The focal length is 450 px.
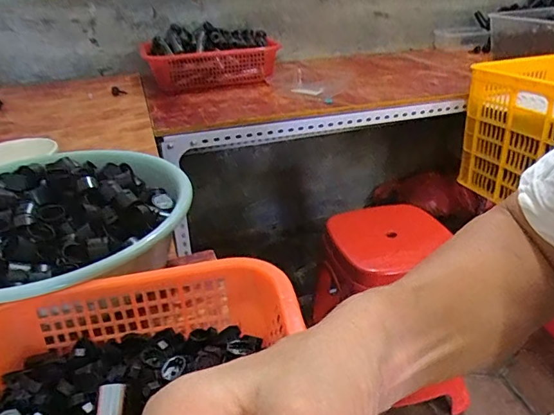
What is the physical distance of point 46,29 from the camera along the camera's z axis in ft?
4.414

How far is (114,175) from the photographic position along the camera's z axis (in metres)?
0.496

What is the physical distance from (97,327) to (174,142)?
64.7cm

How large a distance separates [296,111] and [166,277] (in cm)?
73.9

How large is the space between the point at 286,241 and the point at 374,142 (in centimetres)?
53.8

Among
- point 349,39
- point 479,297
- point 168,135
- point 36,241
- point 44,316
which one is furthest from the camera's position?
point 349,39

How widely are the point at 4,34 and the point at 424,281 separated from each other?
4.757 ft

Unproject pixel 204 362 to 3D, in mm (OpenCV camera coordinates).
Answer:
(-56, 121, 353)

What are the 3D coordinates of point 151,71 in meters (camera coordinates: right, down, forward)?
(-0.333, -0.361, 1.205)

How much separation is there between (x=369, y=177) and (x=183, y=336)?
1.586 m

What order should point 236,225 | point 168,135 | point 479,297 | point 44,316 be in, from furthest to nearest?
point 236,225 > point 168,135 > point 44,316 > point 479,297

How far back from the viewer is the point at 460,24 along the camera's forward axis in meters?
1.569

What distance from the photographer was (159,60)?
1.185 m

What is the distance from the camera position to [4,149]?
2.342 ft

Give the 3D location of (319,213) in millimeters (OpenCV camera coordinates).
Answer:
(177, 25, 1894)

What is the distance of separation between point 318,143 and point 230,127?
0.802 metres

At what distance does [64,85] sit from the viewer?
1275mm

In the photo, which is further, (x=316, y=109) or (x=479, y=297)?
(x=316, y=109)

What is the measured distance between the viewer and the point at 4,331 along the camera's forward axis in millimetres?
354

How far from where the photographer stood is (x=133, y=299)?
37.3 cm

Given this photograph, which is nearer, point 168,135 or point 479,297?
point 479,297

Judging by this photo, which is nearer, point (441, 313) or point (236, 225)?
point (441, 313)

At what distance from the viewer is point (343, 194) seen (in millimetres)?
1881
